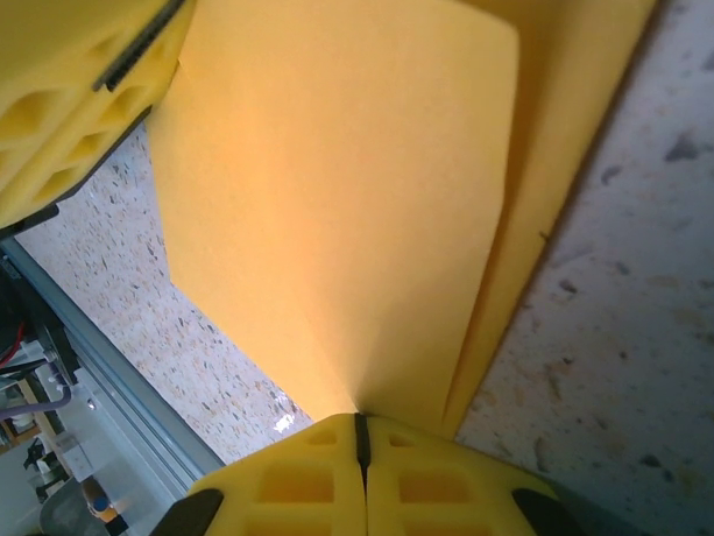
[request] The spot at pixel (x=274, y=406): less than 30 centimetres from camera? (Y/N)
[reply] Y
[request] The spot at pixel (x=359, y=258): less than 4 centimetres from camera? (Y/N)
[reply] N
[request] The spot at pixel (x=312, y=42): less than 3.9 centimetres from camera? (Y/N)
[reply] N
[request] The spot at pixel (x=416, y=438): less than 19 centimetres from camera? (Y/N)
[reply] Y
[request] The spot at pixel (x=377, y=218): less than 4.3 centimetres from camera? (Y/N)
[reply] N
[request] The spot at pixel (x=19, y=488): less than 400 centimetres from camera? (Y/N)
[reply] Y
